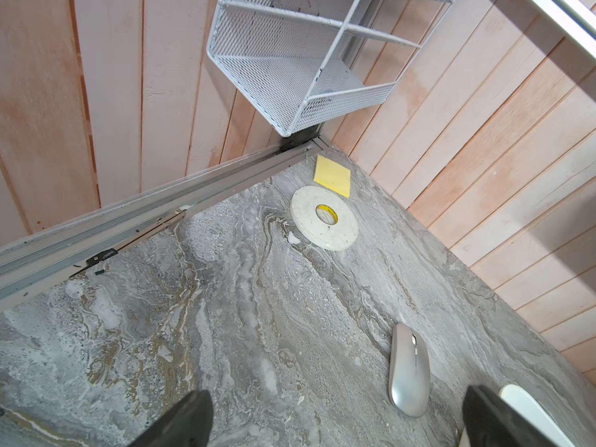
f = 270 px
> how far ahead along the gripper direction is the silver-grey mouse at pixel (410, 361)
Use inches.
Approximately 6.8 inches
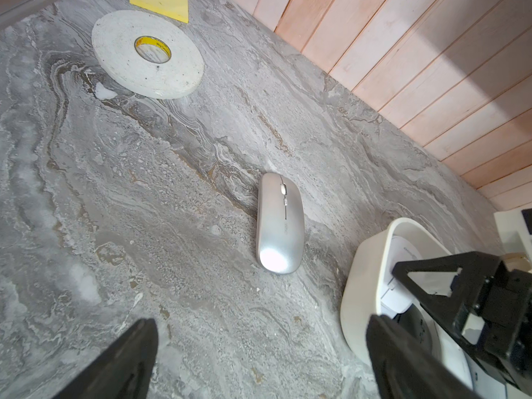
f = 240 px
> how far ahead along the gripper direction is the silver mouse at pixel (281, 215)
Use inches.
Approximately 6.2 inches
